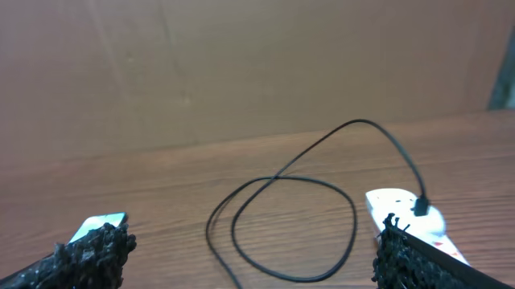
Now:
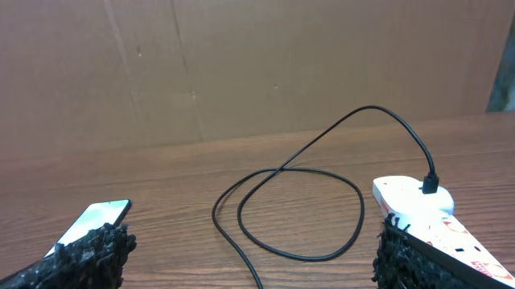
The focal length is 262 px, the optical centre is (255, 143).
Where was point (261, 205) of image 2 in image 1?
[254, 218]
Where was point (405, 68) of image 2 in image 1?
[404, 67]
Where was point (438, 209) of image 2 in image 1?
[429, 232]
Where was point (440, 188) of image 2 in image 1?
[431, 209]
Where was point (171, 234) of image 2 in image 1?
[166, 251]
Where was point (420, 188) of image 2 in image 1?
[412, 209]
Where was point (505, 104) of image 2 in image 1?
[507, 100]
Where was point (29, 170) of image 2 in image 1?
[27, 178]
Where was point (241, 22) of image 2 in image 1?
[231, 24]
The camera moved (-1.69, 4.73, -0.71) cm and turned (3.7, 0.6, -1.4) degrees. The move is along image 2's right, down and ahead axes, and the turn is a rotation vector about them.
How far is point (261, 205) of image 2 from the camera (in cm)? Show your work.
Same point in image 1: (254, 218)
Lens distortion: small
Corrected for the turn = (254, 218) rotated by (-3.7, -0.6, 1.4) degrees = (249, 237)
Disparity in y = 237 - 205 = 32 px
Pixels from centre = 237 - 143 = 94 px
Depth = (focal length * move down - pixels from centre * move ahead) / disparity = (262 * 4.73 - 94 * (-0.71)) / 32 = (1239.26 - (-66.74)) / 32 = 1306 / 32 = 40.8 cm
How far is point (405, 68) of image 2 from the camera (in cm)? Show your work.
Same point in image 1: (404, 67)
Lens distortion: small
Corrected for the turn = (404, 67) rotated by (-3.7, -0.6, 1.4) degrees = (400, 89)
Disparity in y = 89 - 68 = 21 px
Pixels from centre = 89 - 143 = -54 px
Depth = (focal length * move down - pixels from centre * move ahead) / disparity = (262 * 4.73 - (-54) * (-0.71)) / 21 = (1239.26 - 38.34) / 21 = 1200.92 / 21 = 57.2 cm
